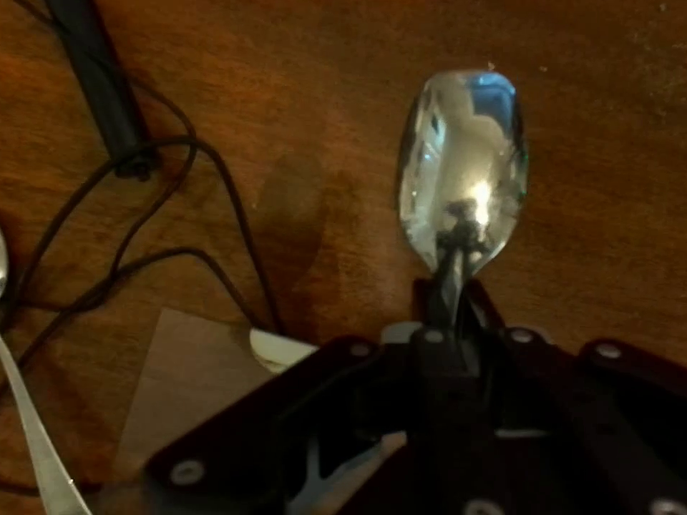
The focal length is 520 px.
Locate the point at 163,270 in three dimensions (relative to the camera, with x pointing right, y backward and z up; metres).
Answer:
(-0.094, -0.275, -0.007)

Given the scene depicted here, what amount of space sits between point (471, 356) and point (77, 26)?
19.9 cm

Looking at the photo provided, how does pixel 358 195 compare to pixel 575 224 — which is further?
pixel 575 224

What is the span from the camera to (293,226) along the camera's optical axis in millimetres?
284

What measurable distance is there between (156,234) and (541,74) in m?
0.233

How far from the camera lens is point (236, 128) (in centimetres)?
27.7

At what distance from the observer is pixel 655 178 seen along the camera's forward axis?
0.316 m

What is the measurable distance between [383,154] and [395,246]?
5.1 centimetres

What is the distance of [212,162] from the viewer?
0.277 metres

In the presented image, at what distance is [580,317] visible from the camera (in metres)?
0.313

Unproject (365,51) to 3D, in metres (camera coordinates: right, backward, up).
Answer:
(0.012, -0.286, 0.112)

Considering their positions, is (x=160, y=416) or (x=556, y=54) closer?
(x=160, y=416)

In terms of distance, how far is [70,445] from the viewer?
0.891 feet

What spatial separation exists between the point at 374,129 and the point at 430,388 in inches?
8.35

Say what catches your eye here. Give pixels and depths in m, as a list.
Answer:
- silver spoon (464,157): 0.151 m

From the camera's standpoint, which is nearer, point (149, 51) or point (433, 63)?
point (149, 51)

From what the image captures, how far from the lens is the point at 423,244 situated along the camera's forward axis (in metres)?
0.157

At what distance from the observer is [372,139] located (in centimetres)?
28.9
